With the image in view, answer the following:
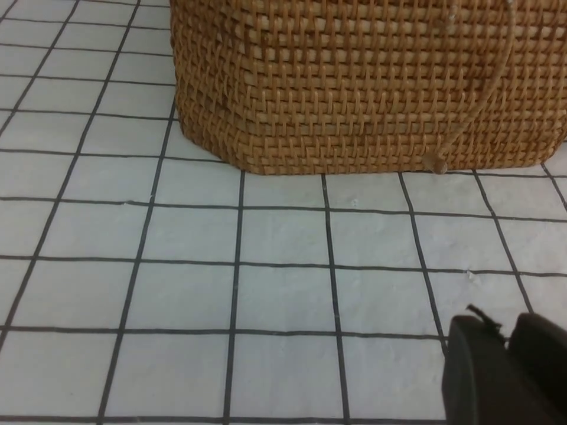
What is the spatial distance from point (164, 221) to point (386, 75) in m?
0.142

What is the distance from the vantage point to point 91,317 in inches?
9.58

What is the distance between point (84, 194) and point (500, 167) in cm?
25.7

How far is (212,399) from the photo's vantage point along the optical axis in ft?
0.721

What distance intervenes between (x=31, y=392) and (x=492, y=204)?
0.261 metres

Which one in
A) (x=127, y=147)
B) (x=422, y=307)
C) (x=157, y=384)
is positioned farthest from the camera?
(x=127, y=147)

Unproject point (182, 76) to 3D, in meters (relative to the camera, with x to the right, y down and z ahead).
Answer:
(-0.059, -0.080, 0.314)

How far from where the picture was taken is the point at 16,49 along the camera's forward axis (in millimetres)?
402

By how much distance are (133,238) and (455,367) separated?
0.206 meters

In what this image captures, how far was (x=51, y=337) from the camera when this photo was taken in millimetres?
235

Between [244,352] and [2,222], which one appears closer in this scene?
[244,352]

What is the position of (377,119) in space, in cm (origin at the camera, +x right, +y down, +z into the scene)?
(5.3, -5.3, 30.3)

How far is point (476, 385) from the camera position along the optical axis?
8.6 centimetres

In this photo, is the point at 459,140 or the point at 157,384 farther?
the point at 459,140

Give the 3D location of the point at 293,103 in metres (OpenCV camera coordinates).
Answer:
(0.005, -0.059, 0.289)

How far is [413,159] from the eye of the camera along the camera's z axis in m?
0.327

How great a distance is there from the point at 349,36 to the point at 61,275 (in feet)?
0.601

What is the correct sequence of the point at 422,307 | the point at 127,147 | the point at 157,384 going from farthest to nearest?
the point at 127,147
the point at 422,307
the point at 157,384

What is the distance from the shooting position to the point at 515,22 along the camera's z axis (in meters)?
0.268

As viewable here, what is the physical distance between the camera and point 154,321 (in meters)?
0.244

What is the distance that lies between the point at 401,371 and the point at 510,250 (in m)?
0.105

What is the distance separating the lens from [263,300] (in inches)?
10.11
